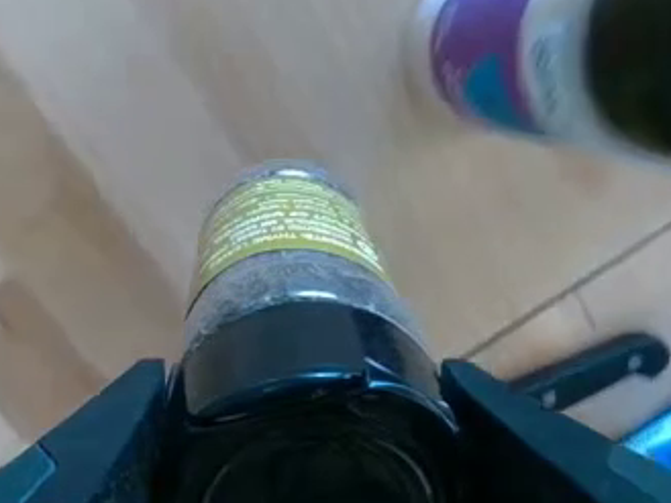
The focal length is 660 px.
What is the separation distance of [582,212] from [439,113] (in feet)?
0.201

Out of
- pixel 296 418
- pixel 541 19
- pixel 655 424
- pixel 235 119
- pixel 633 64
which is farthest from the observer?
pixel 655 424

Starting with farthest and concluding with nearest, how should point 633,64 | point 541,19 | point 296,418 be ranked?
point 541,19 > point 633,64 > point 296,418

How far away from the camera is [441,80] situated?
0.182 metres

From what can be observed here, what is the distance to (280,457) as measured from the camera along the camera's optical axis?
8.3 cm

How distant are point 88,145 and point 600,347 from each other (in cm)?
22.7

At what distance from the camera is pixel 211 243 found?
0.427ft

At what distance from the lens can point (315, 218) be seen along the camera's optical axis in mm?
129

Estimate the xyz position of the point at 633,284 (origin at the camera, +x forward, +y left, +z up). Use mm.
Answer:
(297, -124, -14)

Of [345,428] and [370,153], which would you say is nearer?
[345,428]

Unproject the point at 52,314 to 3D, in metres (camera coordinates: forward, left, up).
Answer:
(0.242, 0.110, -0.024)

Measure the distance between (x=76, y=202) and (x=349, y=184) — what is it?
0.103 m

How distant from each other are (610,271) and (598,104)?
7.42 inches

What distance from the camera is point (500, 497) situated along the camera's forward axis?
0.268 ft

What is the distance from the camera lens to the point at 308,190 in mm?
145

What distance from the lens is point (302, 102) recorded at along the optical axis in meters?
0.199

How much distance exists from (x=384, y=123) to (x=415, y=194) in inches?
0.99

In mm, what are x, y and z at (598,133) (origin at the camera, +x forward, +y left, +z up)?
(126, -46, 21)

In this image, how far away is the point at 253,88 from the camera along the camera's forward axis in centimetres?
19.5

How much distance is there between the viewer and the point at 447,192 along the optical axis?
218mm

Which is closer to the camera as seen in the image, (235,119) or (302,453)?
(302,453)

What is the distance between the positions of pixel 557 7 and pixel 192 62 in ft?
0.335

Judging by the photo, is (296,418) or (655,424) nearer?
(296,418)
